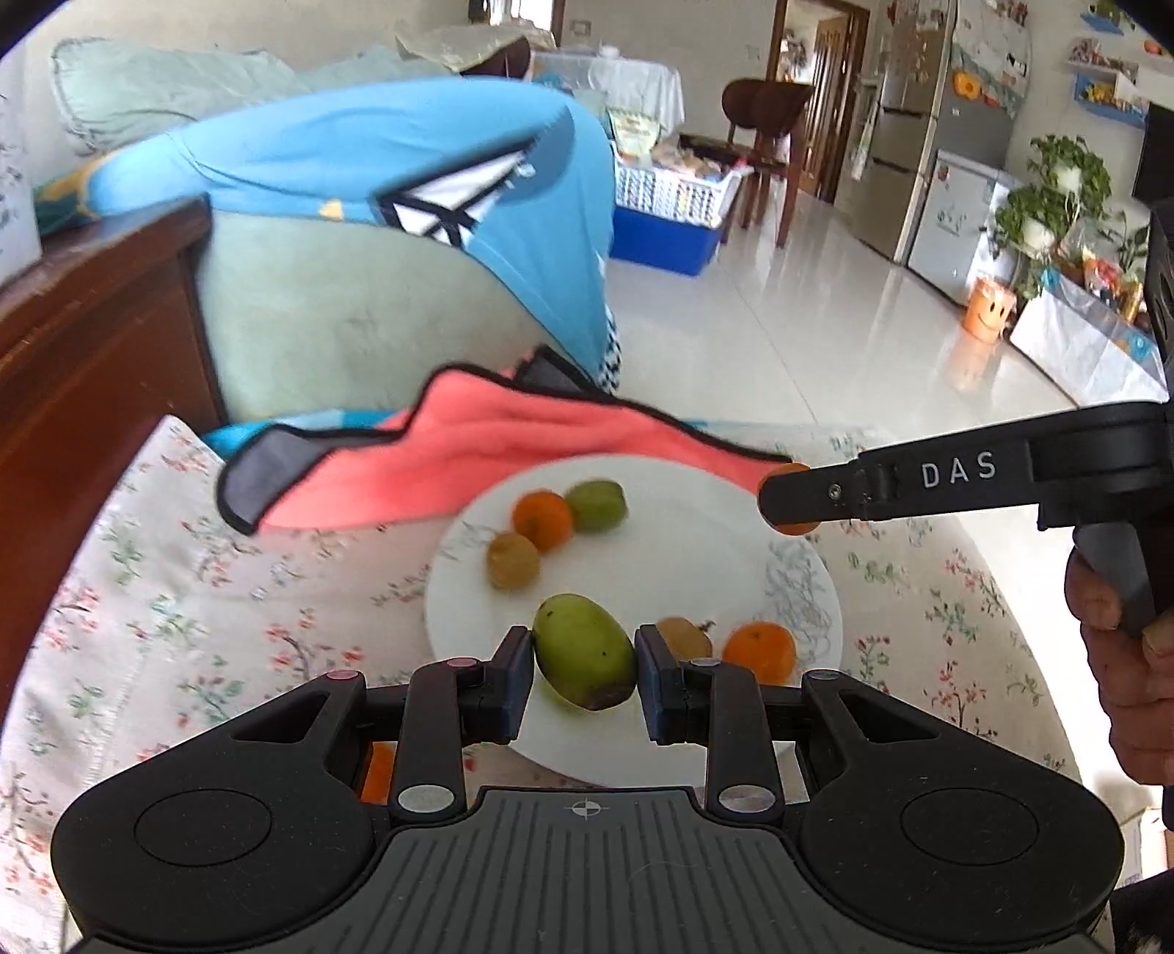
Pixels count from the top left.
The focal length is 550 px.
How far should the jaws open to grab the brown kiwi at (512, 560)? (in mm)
26 mm
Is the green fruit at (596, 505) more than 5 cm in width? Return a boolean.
False
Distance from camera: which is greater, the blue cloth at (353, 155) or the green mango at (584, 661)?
The blue cloth
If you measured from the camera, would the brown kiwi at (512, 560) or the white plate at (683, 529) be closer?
The brown kiwi
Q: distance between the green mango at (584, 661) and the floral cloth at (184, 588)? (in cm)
25.5 cm
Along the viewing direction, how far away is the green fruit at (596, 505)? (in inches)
11.4 in
